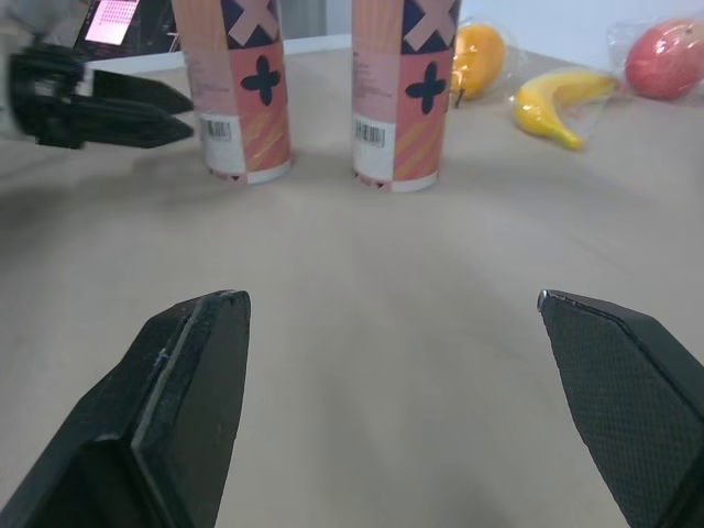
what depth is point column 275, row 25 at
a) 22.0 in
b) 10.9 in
b) 10.9 in
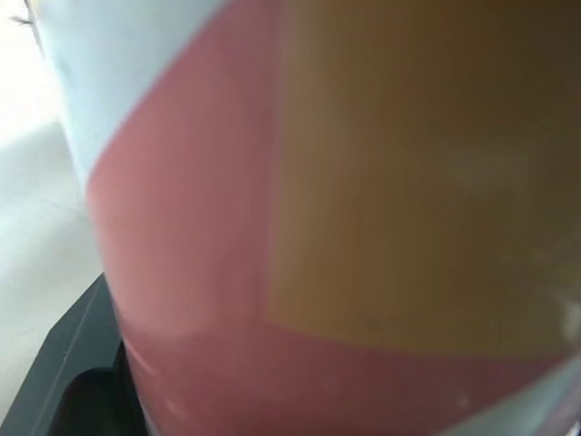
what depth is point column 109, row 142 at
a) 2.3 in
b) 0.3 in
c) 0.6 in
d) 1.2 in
a) 2.3 in
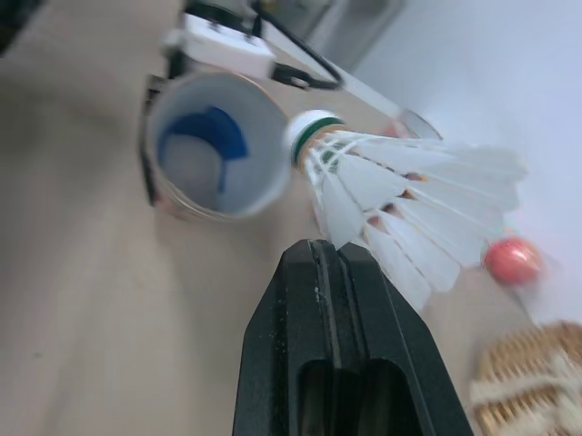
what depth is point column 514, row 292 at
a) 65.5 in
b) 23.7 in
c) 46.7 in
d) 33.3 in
b) 23.7 in
